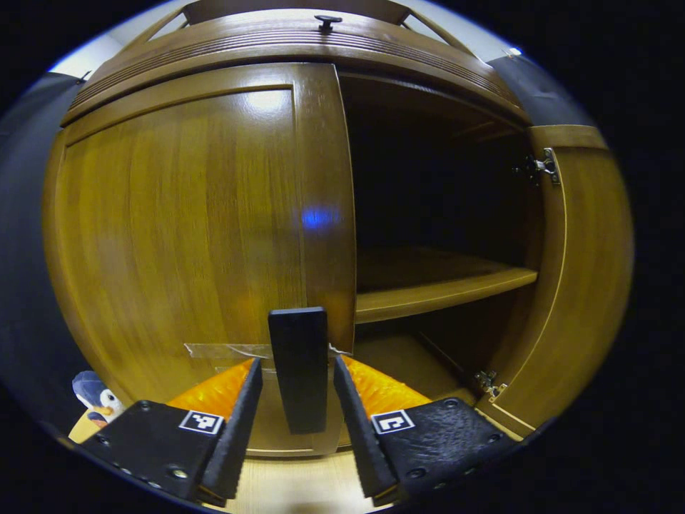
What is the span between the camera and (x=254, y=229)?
126 millimetres

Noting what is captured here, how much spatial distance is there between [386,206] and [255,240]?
317mm

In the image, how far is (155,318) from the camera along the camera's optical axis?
118 mm

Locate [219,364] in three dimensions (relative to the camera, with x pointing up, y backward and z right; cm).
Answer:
(-9.6, -14.0, -9.2)

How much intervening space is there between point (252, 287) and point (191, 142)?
0.11 meters

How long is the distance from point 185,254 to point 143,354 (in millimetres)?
117

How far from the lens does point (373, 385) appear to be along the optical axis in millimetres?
94

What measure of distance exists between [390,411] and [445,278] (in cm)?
18.0

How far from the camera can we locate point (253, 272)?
132 mm

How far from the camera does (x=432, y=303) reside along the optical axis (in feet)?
0.56

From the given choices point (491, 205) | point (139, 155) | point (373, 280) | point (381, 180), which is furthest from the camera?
point (381, 180)

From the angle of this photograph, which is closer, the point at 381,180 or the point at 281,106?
the point at 281,106

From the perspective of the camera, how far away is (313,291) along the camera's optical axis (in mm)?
135

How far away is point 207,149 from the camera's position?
0.10m

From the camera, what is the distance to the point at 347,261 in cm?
12.8

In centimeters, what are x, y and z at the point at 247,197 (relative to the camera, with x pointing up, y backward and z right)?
(4.0, -12.0, -5.4)

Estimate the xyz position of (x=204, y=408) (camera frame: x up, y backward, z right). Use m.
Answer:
(-0.072, -0.061, -0.053)

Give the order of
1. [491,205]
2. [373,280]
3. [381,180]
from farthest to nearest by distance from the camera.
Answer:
[381,180], [491,205], [373,280]

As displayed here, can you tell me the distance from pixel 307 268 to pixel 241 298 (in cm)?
4.9

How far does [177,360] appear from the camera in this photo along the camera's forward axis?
5.12 inches

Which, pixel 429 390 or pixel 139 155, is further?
pixel 429 390

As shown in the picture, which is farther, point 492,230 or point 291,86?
point 492,230

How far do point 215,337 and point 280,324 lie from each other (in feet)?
0.22
